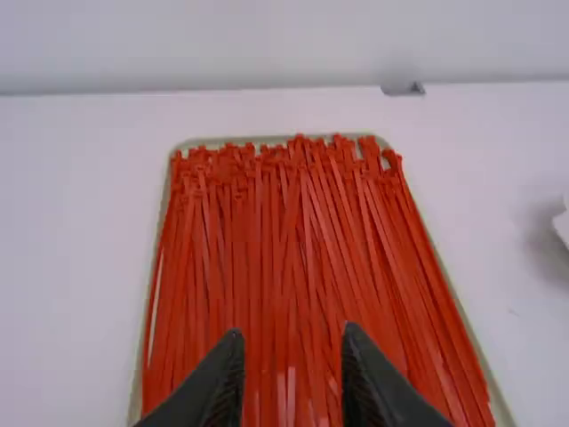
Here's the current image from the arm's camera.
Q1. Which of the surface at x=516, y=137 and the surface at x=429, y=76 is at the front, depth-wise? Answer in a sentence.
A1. Measured from the camera, the closer of the surface at x=516, y=137 and the surface at x=429, y=76 is the surface at x=516, y=137.

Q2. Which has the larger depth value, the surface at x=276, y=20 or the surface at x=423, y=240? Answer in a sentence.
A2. In this photo, of the surface at x=276, y=20 and the surface at x=423, y=240, the more distant one is the surface at x=276, y=20.

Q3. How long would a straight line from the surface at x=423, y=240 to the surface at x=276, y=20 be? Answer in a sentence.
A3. The real-world distance between the surface at x=423, y=240 and the surface at x=276, y=20 is approximately 350 millimeters.

